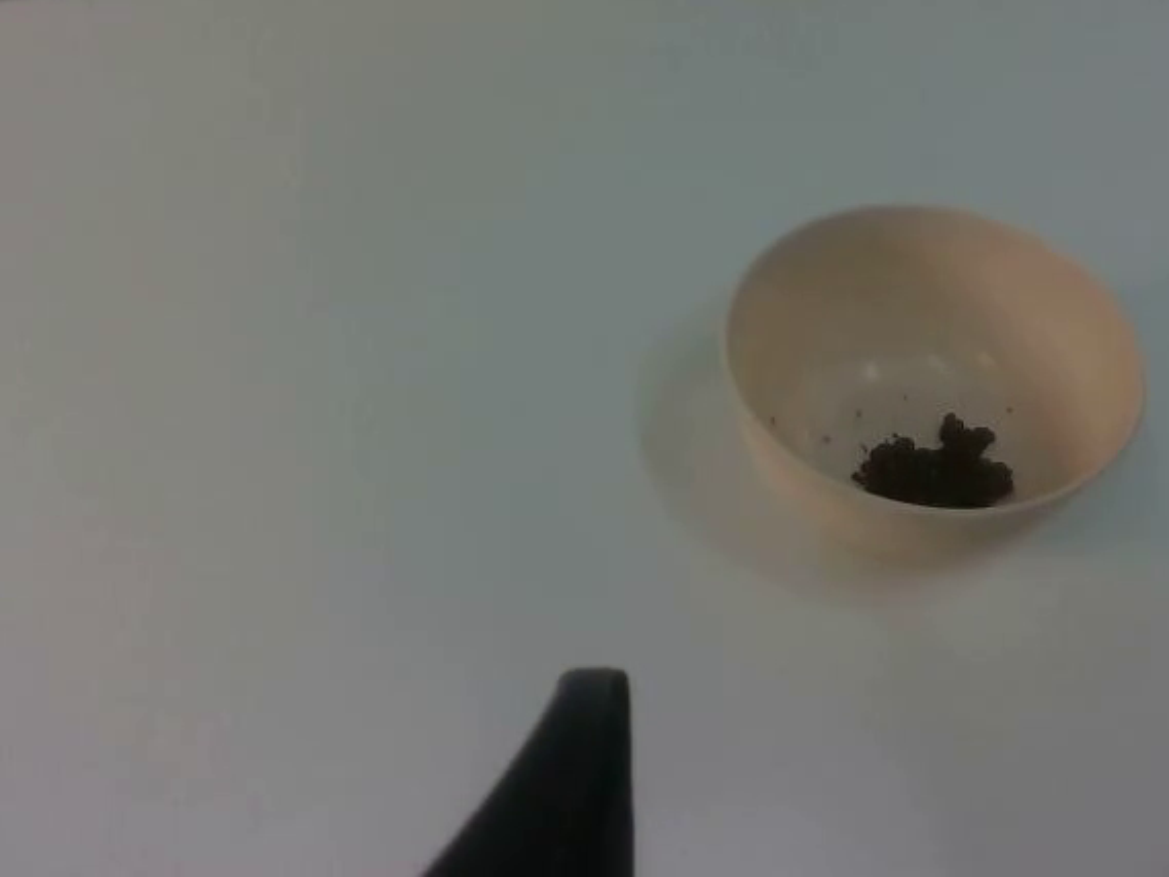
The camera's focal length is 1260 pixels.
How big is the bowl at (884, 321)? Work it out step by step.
True span ~ 14.5 cm
Edge pixels: (737, 417), (1129, 324)
Span in the image = sqrt((1129 - 737)**2 + (417 - 324)**2) = 403 px
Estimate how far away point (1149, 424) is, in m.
0.508
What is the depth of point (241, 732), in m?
0.413
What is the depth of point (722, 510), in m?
0.475
